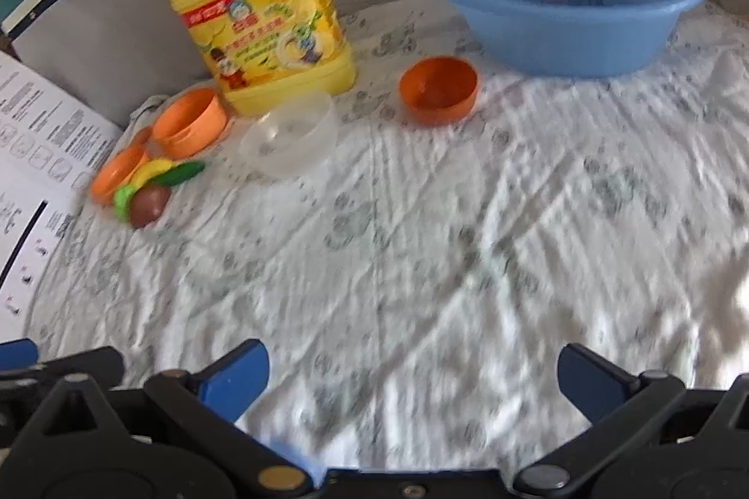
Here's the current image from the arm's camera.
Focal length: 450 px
- If the robot picked up the orange round bowl at [440, 88] and carried it to the white cloth at [678, 216], would that object end up farther from the camera or closer to it than where it started?
- Closer
- I need to know whether the orange round bowl at [440, 88] is too wide for fingers that open to 0.13m. Is it? Return a boolean.
- False
- If the white cloth at [678, 216] stays put, which way does the orange round bowl at [440, 88] go to reach it, right or left?
- Right
- With the orange round bowl at [440, 88] as the fixed target, is the white cloth at [678, 216] moved down or up in the image?
- Up
